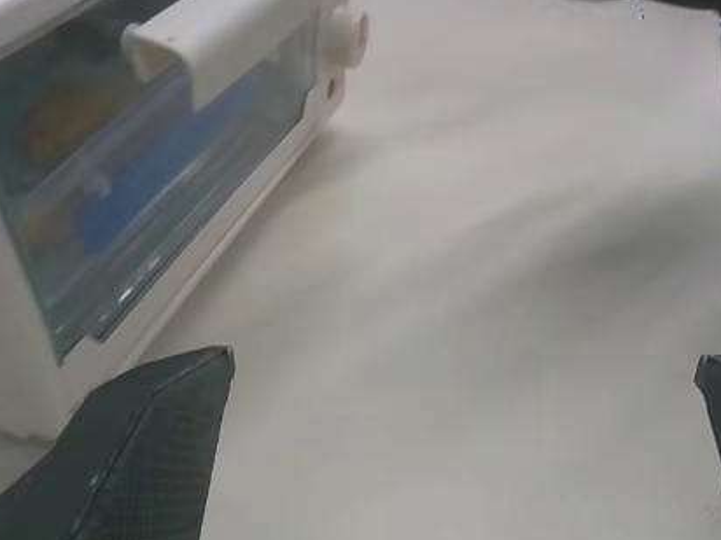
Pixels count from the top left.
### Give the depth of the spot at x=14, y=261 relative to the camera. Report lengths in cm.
21.7 centimeters.

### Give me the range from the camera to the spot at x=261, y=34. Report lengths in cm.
26.0 centimeters.

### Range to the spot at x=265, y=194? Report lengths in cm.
38.6 centimeters.

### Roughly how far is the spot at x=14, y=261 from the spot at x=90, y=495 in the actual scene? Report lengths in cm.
17.6 centimeters.

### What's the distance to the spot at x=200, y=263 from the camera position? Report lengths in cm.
33.5 centimeters.

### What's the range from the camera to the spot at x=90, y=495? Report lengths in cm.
6.2 centimeters.

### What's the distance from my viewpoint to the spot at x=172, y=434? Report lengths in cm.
7.8 centimeters.

